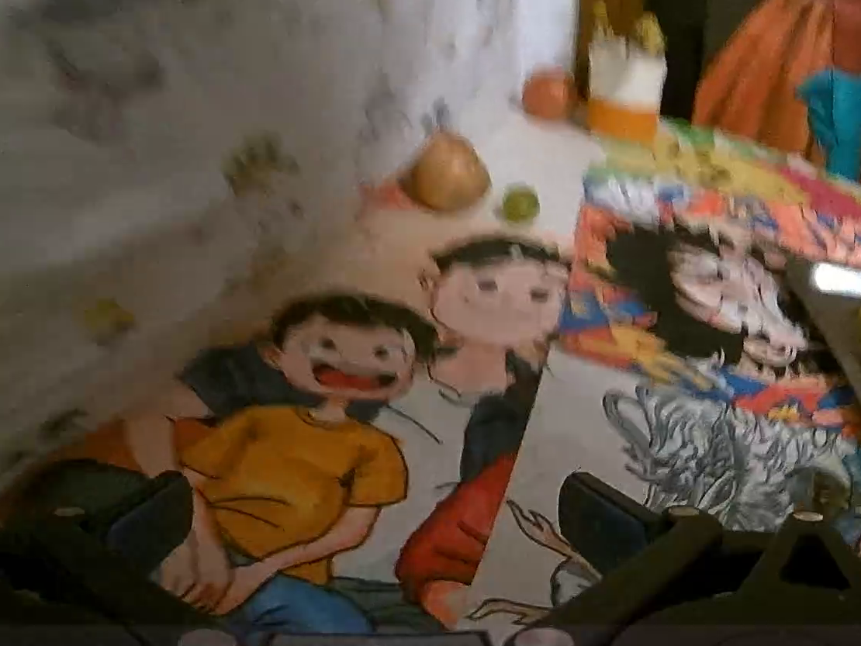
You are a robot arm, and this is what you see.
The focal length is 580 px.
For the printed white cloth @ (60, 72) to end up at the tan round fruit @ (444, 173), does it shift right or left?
right
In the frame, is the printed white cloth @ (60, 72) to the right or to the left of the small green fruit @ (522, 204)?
left
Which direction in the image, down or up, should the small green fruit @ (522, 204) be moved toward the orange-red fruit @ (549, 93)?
up
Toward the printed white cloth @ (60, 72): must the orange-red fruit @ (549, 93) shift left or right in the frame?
left
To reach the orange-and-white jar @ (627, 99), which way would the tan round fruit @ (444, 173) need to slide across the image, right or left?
right
